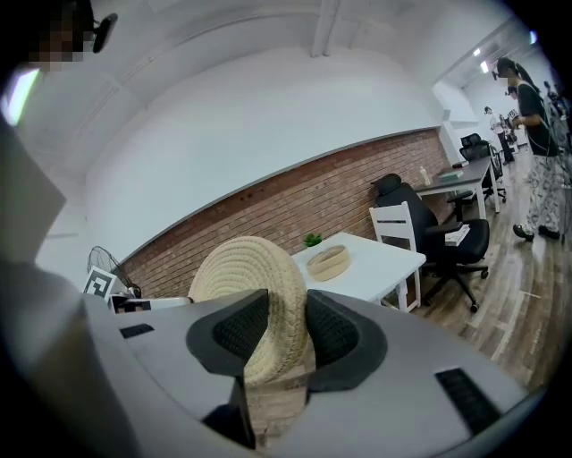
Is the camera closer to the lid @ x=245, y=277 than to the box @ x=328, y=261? Yes.
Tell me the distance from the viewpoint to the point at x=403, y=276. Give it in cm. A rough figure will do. 35 cm.
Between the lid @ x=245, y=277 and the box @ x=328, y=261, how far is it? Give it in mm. 503 mm.
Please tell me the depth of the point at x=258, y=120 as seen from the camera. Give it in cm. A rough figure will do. 99 cm.
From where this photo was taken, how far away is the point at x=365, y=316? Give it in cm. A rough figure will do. 6 cm.
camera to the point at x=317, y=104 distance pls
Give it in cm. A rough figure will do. 102 cm.
